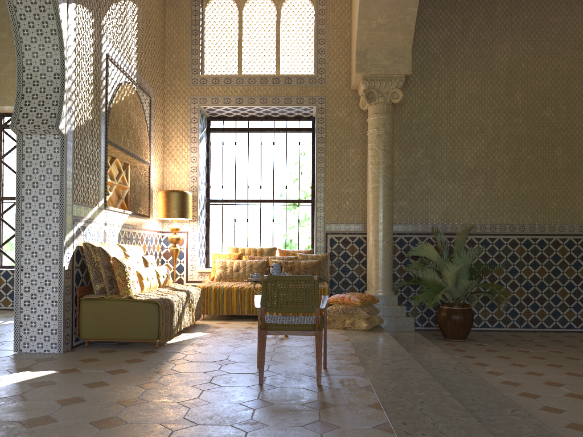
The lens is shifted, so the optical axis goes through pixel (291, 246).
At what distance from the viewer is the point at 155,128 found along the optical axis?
11.5 m

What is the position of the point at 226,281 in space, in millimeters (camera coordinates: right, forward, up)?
(-1455, 11349, -795)

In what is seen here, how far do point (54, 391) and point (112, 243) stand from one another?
4013 mm

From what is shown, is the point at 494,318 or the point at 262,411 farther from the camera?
the point at 494,318

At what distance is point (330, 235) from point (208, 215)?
3.31 metres

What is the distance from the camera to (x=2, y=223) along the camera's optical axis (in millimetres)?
12936

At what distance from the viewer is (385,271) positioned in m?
11.1

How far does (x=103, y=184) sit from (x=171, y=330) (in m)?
2.81

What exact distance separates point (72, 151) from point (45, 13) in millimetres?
1882

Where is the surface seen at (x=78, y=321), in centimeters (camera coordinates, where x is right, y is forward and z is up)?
(-318, 751, -111)

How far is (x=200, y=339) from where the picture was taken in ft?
27.6

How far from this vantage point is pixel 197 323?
1025 centimetres

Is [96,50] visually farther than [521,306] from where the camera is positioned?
No

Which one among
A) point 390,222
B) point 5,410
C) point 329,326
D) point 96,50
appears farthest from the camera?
point 390,222

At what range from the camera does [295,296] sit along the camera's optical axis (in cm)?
560

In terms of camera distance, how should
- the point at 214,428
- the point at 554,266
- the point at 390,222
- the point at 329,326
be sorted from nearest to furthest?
the point at 214,428 < the point at 329,326 < the point at 390,222 < the point at 554,266

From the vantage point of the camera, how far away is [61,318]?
710 cm

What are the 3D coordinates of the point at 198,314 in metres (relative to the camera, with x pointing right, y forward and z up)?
(-1.83, 9.92, -1.35)

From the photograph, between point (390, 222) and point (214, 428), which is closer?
point (214, 428)

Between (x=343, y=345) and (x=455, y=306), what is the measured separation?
3.58 meters

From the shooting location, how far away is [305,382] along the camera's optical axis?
5.68 m

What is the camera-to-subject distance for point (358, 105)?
39.5ft

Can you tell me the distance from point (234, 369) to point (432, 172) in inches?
304
